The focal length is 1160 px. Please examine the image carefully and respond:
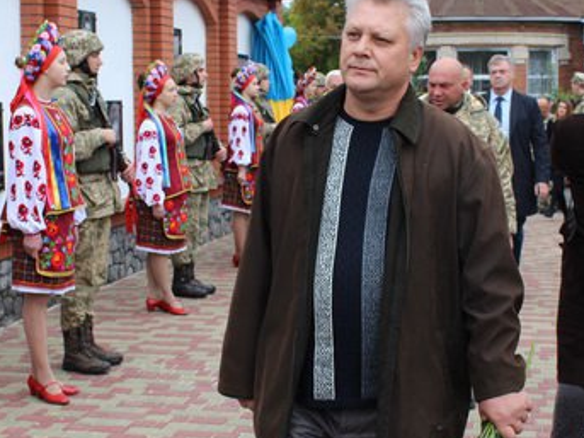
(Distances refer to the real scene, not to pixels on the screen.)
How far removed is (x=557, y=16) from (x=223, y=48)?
2724cm

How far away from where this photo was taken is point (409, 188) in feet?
10.6

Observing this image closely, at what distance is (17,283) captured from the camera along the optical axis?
23.1ft

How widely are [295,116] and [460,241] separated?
617 mm

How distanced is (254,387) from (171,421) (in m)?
3.49

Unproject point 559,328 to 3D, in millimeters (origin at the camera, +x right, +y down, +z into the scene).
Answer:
(1244, 507, 5400)

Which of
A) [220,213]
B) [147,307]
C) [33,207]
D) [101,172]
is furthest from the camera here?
[220,213]

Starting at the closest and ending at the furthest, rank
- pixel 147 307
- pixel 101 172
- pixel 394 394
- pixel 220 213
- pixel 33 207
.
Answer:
pixel 394 394, pixel 33 207, pixel 101 172, pixel 147 307, pixel 220 213

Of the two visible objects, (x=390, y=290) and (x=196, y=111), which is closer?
(x=390, y=290)

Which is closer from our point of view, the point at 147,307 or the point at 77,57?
the point at 77,57

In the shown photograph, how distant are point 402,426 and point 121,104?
33.0ft

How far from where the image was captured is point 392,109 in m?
3.36

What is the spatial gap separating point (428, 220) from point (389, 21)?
22.0 inches

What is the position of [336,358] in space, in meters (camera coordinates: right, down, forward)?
(0.13, 0.40, 3.30)

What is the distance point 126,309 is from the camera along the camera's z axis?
412 inches

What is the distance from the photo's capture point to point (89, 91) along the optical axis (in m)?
7.97

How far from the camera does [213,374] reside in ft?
26.3

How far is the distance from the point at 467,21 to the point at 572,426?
3665cm

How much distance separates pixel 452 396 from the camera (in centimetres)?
328

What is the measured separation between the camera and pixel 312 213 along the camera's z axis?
332 centimetres

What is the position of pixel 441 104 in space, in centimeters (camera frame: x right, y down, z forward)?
(92, -70, 718)

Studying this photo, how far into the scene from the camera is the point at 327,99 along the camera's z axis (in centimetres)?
344
